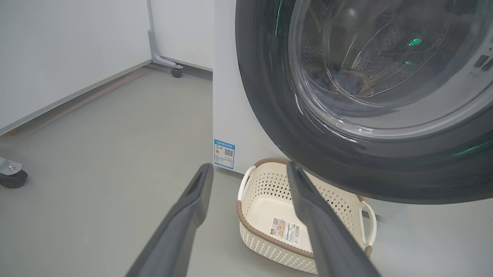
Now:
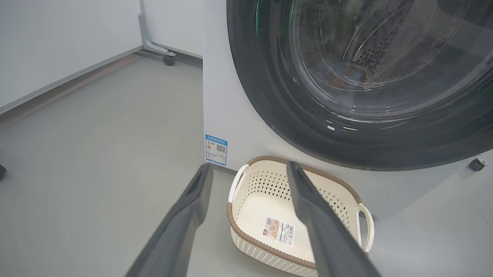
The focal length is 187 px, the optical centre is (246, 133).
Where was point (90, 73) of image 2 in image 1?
[103, 85]
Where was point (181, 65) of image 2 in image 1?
[188, 77]
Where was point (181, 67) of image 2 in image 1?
[188, 79]
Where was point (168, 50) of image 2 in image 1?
[175, 63]
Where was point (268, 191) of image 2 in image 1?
[274, 193]
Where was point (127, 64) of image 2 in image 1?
[137, 77]
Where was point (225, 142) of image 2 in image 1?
[233, 146]
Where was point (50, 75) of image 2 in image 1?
[67, 88]
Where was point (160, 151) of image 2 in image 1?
[171, 157]
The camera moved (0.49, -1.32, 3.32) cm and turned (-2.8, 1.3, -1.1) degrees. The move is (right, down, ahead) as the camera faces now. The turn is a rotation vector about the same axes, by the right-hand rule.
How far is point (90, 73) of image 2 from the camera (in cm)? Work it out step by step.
Same point in image 1: (103, 85)
Lens distortion: too large to triangulate
Depth by eye ~ 88.6 cm
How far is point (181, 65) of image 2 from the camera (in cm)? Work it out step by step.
Same point in image 1: (188, 77)
Lens distortion: small
Corrected for the turn = (188, 77) rotated by (2.8, -1.3, 1.1) degrees = (184, 65)
Parallax in x = 184 - 181 = 3 px, too small to triangulate
Depth by eye ~ 106.2 cm
